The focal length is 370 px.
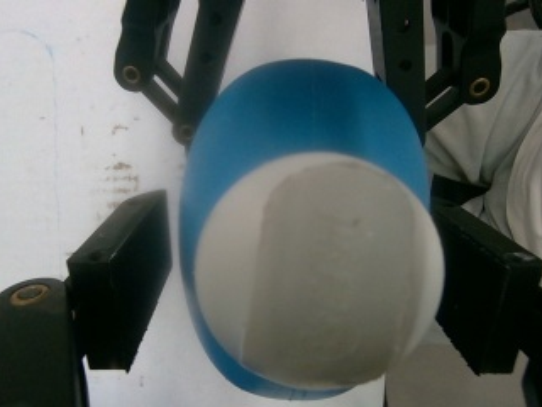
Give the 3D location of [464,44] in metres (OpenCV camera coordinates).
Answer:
(0.050, -0.041, 0.097)

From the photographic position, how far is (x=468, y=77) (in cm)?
10.1

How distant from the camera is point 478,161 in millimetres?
450

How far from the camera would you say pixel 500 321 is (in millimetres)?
74

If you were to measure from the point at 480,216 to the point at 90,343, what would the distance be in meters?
0.498

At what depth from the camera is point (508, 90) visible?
1.342 ft

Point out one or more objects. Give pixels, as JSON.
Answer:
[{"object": "white cap", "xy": [322, 273]}]

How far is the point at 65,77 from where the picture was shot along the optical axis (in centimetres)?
30.9

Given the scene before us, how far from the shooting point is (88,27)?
0.997ft

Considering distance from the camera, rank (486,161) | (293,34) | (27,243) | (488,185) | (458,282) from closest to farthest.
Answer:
(458,282) < (293,34) < (27,243) < (486,161) < (488,185)

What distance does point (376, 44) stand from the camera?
82mm

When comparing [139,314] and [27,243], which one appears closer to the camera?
[139,314]

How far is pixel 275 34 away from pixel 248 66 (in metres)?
0.034

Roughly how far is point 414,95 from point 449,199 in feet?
1.578

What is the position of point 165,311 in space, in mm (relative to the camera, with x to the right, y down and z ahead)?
(-96, 97, 325)

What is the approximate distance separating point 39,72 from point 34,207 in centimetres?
12.1

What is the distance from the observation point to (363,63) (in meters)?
0.302

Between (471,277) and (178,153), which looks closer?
(471,277)
